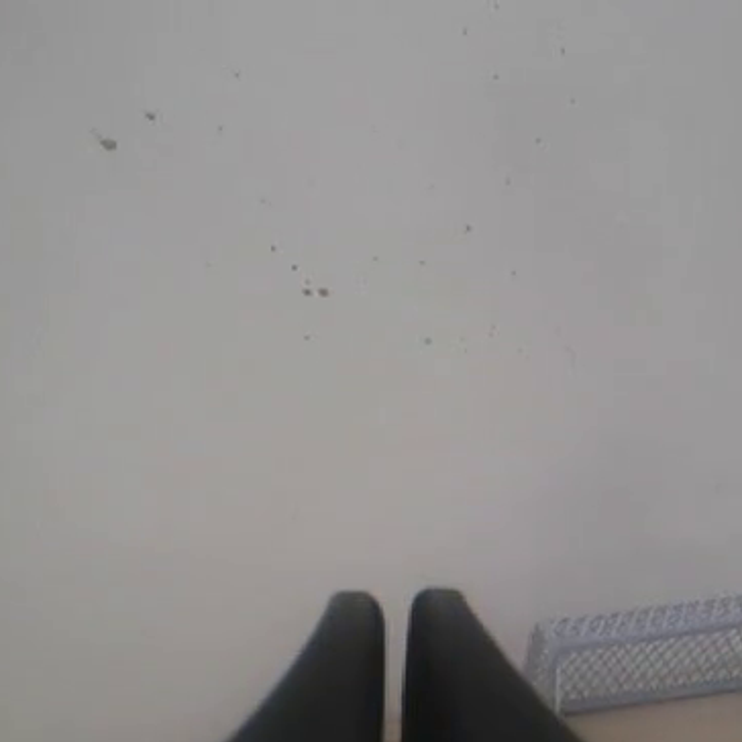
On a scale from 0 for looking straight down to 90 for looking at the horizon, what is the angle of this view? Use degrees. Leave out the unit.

71

